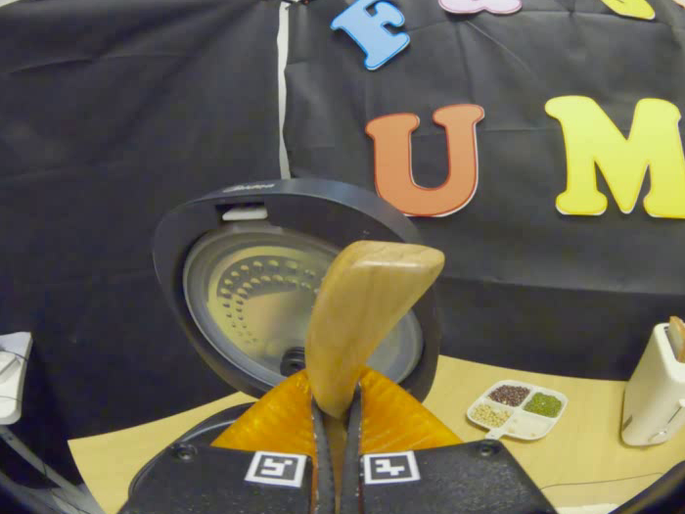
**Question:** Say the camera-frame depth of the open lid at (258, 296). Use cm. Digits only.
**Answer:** 24.1

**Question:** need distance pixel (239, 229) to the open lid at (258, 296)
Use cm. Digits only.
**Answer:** 7.0

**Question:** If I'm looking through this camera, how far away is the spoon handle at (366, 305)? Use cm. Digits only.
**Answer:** 9.9

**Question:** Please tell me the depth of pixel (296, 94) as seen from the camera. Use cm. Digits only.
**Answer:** 92.6

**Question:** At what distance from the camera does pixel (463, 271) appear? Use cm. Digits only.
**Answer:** 70.5

